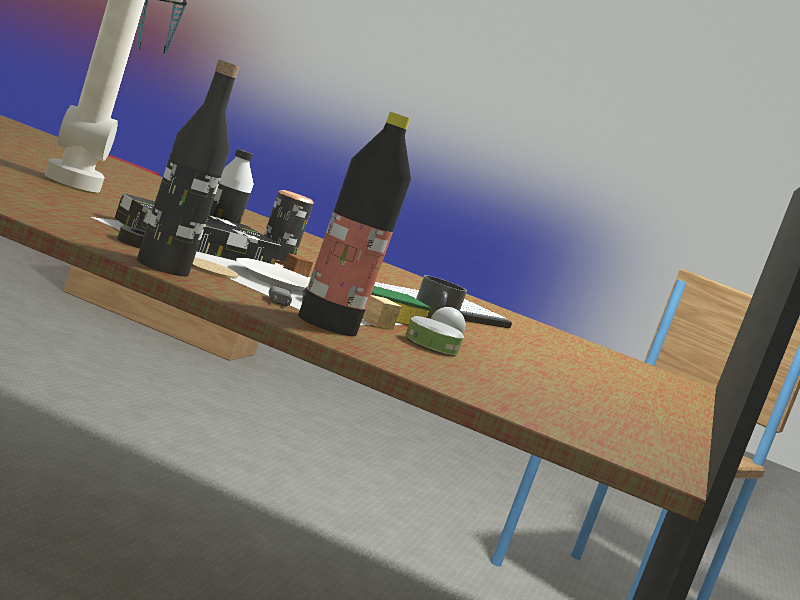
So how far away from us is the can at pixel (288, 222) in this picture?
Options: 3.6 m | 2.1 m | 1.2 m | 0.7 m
2.1 m
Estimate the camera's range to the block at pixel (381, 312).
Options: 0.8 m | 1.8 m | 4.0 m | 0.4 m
1.8 m
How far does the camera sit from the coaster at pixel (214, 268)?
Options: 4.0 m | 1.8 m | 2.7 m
1.8 m
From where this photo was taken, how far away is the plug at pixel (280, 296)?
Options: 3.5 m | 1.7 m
1.7 m
